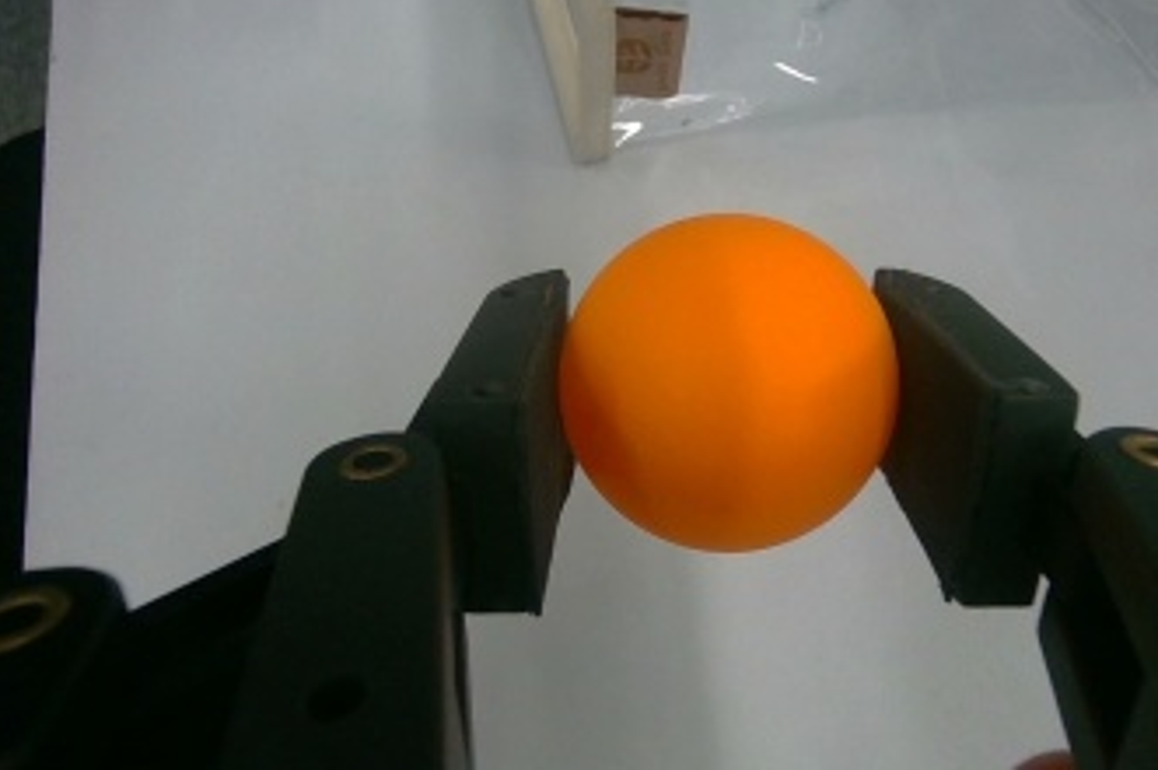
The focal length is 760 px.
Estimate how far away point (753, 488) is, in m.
0.09
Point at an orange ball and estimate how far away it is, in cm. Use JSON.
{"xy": [729, 383], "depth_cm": 8.6}
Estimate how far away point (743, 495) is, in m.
0.09
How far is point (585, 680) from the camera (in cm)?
19.4
